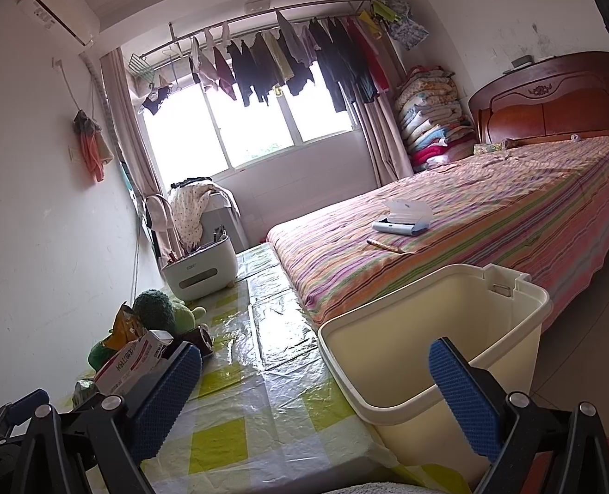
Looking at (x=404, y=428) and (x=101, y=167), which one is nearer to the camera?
(x=404, y=428)

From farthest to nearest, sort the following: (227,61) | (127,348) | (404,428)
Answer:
(227,61) → (127,348) → (404,428)

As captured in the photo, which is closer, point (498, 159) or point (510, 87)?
point (498, 159)

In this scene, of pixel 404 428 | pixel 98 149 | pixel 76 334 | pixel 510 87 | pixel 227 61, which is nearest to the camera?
pixel 404 428

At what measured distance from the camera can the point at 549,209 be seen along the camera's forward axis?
507 millimetres

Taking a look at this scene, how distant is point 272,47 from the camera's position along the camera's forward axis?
2080mm

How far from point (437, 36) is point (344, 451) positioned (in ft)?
10.63

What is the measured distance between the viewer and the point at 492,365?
0.17 m

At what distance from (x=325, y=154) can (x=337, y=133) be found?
0.30 metres

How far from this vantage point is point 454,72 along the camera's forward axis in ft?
7.08

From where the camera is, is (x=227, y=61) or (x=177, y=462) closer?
(x=177, y=462)

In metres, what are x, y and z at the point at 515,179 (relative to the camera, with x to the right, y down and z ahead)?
(0.642, -0.217, 0.679)

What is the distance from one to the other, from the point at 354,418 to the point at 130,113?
7.461ft

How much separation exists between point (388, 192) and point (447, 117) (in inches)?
65.47

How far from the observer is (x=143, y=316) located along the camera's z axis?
1.159 ft

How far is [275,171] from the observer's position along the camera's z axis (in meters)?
2.91

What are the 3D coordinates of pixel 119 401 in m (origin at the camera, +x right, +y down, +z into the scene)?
(-0.056, 0.045, 0.062)

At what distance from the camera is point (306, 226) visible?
1.25 m

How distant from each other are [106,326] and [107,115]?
1481 millimetres

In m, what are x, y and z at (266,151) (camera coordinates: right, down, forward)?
(-0.413, -1.022, 2.912)

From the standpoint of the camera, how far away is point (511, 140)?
63.61 inches

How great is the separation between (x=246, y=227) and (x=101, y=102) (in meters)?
1.89

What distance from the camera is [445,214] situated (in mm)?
591
